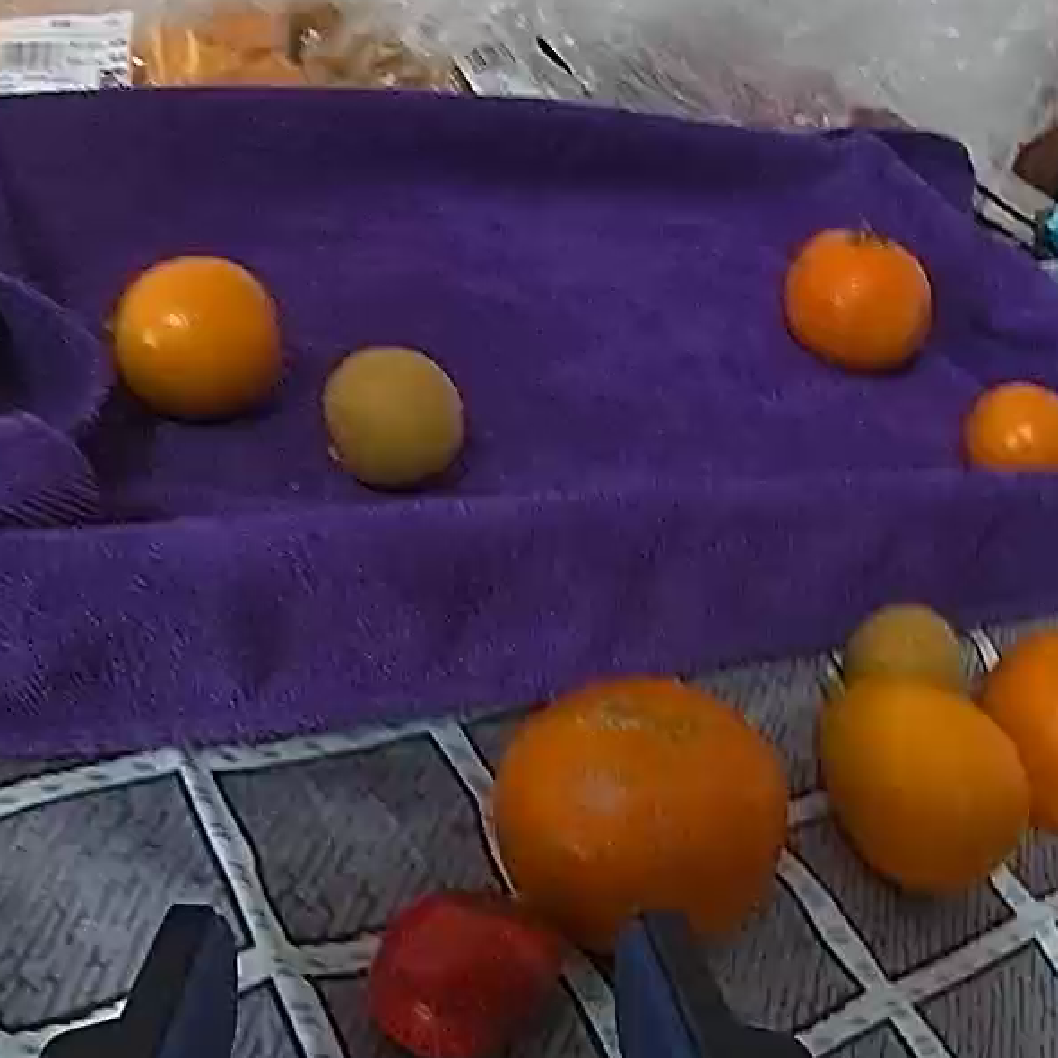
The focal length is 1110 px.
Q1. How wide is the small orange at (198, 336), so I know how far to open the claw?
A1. 1.3 inches

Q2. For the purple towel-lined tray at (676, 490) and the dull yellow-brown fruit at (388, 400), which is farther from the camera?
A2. The dull yellow-brown fruit

